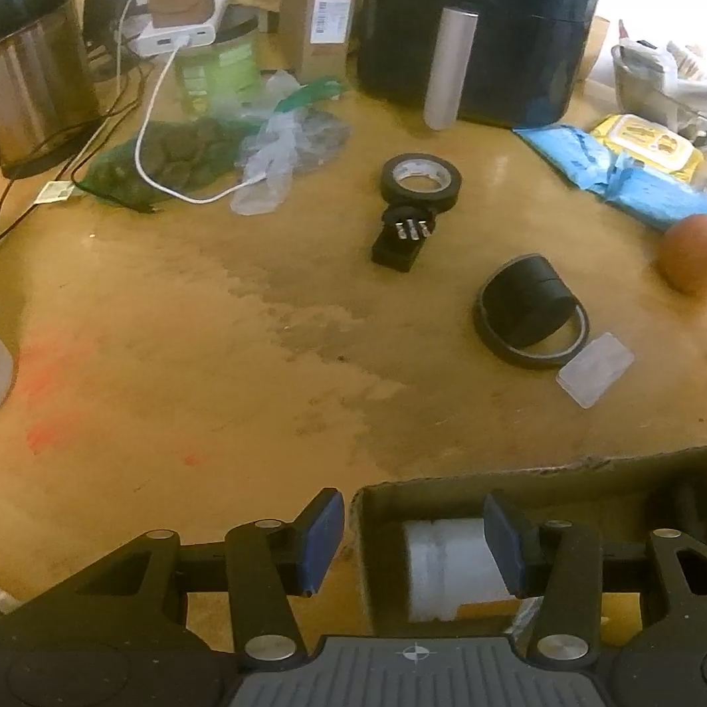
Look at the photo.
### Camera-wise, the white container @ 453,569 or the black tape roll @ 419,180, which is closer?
the white container

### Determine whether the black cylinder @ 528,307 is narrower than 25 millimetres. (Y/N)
N

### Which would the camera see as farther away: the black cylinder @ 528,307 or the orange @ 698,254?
the orange

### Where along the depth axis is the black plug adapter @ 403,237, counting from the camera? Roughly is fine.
approximately 349 millimetres

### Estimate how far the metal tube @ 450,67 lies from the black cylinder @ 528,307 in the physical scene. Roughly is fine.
approximately 258 millimetres

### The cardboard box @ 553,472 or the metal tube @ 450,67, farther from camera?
the metal tube

